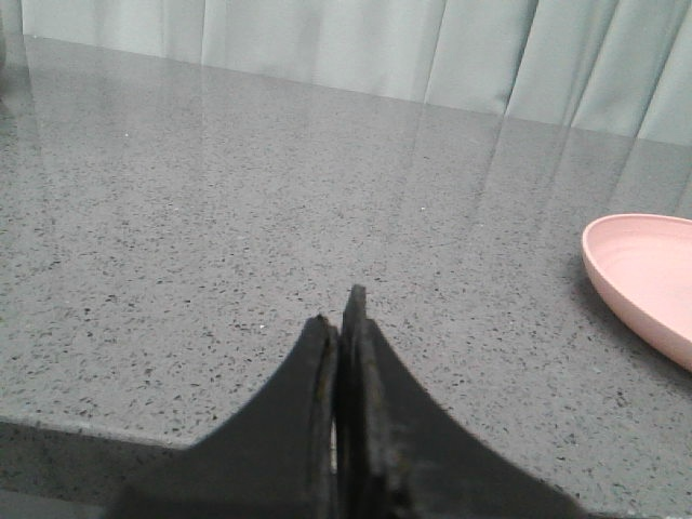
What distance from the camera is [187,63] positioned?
0.764 m

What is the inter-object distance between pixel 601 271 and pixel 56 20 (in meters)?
0.799

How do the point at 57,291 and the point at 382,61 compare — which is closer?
the point at 57,291

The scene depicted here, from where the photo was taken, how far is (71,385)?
194mm

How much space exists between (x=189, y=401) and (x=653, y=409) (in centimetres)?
19.2

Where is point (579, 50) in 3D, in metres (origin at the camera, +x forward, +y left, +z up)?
(0.717, -0.311, 0.248)

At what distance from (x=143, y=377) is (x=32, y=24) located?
76.6 cm

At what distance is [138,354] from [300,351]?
5.38 inches

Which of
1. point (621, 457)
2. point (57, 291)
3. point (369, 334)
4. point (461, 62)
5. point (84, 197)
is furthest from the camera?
point (461, 62)

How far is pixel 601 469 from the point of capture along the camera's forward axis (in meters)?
0.195

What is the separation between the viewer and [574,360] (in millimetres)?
251

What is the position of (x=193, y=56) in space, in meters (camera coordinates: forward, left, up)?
(0.763, 0.220, 0.256)

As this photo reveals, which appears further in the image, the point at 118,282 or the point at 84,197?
the point at 84,197

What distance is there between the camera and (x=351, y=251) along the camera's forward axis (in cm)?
32.0

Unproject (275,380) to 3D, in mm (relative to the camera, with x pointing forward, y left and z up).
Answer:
(89, 12, -24)

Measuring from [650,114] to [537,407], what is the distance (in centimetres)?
68.2

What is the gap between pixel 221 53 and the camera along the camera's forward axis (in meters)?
0.757

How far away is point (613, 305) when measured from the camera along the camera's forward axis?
0.273 m

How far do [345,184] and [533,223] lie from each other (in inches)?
5.76

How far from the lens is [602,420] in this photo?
218mm

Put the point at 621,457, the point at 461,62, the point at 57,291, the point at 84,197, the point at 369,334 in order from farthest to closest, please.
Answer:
the point at 461,62 > the point at 84,197 > the point at 57,291 > the point at 621,457 > the point at 369,334

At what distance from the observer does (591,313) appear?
293 mm

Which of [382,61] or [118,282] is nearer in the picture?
[118,282]
